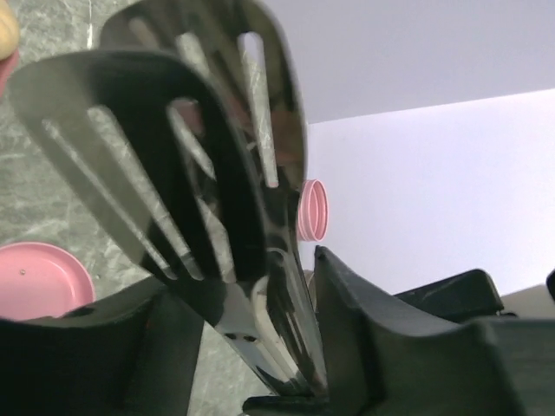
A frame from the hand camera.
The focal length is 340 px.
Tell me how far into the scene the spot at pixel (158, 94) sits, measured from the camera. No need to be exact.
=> 6 cm
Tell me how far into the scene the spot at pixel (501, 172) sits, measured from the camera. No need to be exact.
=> 78 cm
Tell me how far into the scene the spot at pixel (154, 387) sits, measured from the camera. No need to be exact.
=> 8 cm
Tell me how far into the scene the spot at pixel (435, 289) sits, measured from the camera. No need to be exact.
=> 17 cm
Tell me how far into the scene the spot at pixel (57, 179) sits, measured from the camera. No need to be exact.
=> 34 cm
